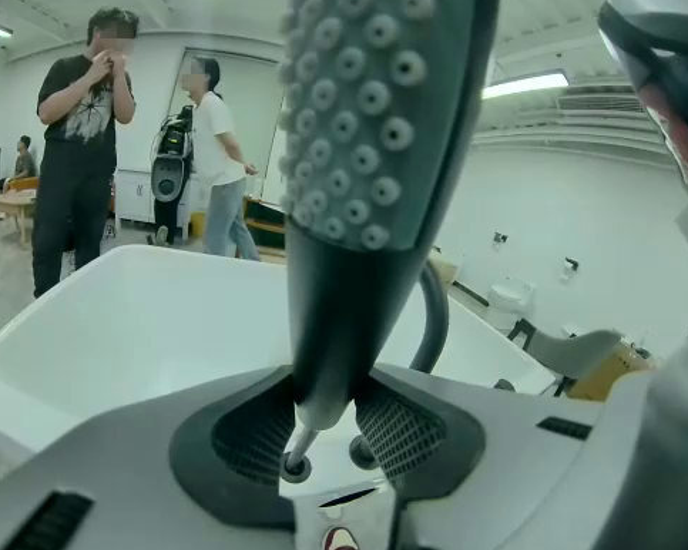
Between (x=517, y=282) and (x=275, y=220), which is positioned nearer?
(x=275, y=220)

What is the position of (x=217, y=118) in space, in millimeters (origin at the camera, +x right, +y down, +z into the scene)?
(-678, -862, 888)

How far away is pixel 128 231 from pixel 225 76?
2364 millimetres

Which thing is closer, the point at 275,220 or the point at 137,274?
the point at 137,274

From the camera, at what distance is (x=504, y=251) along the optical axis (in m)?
2.89

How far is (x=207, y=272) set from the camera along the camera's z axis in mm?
712

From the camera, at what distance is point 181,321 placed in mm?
684

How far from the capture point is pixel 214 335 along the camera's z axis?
74.8cm

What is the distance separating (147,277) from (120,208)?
7.311 feet

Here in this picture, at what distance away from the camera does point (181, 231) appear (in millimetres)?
2065

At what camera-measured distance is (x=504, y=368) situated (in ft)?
2.41

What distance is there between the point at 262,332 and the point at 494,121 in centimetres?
420.5

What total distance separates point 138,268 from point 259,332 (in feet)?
1.75

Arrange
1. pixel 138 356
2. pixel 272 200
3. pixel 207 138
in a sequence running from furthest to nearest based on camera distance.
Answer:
pixel 272 200
pixel 207 138
pixel 138 356

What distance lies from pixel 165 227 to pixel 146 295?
1.62 m

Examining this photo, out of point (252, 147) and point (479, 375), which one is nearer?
point (479, 375)

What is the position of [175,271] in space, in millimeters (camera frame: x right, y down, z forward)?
(-622, -8, 659)

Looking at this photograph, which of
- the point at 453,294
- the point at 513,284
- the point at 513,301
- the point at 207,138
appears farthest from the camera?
the point at 453,294

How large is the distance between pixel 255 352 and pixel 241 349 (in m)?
0.06

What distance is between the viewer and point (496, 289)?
2.35 metres

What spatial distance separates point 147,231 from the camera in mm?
1902

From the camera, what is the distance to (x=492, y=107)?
2295 mm

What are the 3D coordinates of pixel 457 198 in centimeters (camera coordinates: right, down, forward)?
(213.9, -138.5, 367.4)
